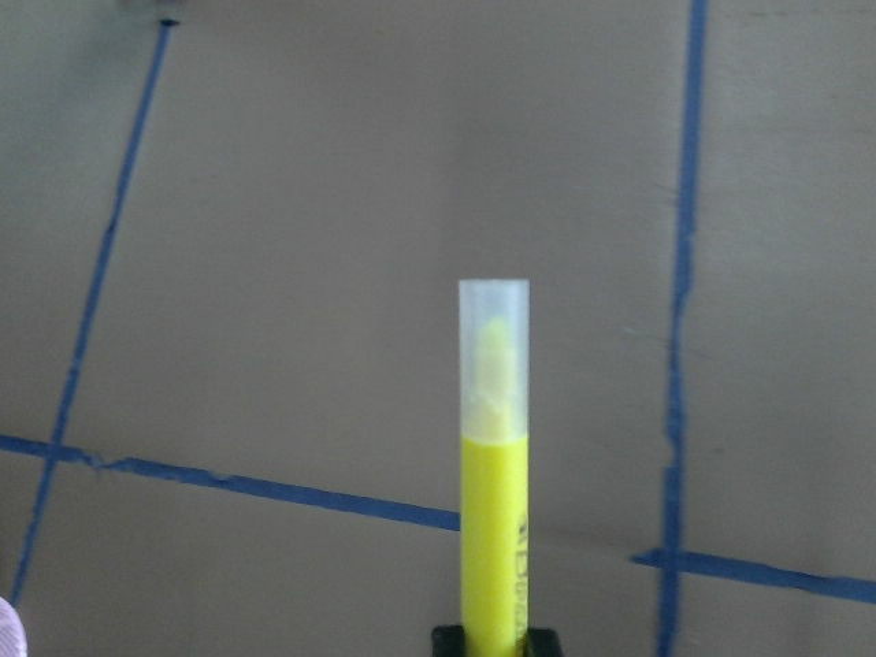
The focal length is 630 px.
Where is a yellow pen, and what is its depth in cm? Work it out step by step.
Location: (494, 307)
Opposite edges: (461, 468), (527, 468)
Apparent span = 527 - 461 = 66 px
Real span ≈ 1.4 cm
Depth = focal length · real span / apparent span = 630 · 1.4 / 66 = 13.4 cm
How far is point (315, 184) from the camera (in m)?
0.435
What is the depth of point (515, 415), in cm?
13.6
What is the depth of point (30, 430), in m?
0.439
